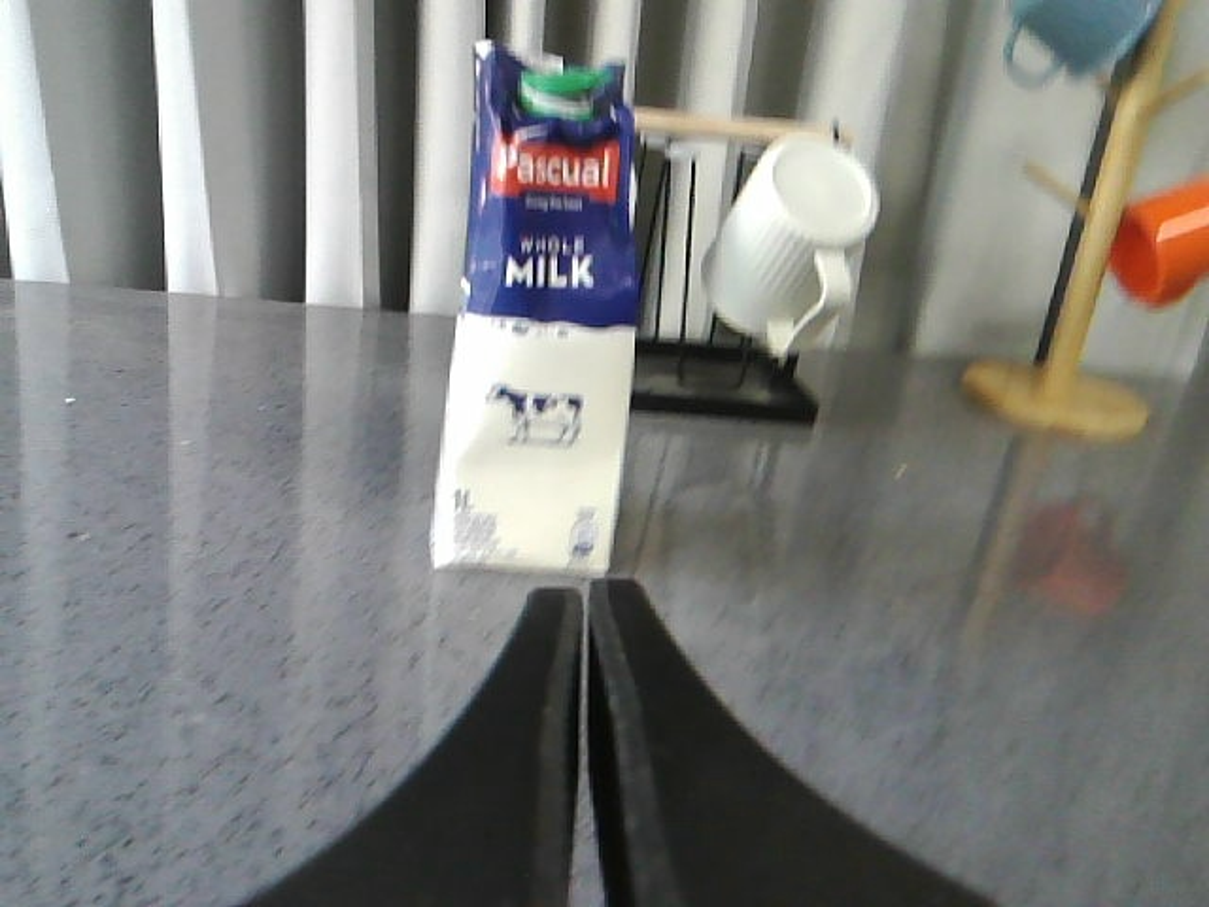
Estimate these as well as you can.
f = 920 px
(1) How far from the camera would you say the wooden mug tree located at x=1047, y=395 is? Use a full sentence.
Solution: Looking through the camera, the wooden mug tree located at x=1047, y=395 is about 69.5 cm away.
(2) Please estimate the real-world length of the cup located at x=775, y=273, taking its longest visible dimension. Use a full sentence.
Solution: The real-world length of the cup located at x=775, y=273 comes to approximately 12.4 cm.
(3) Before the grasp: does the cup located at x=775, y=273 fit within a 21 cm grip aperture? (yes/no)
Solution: yes
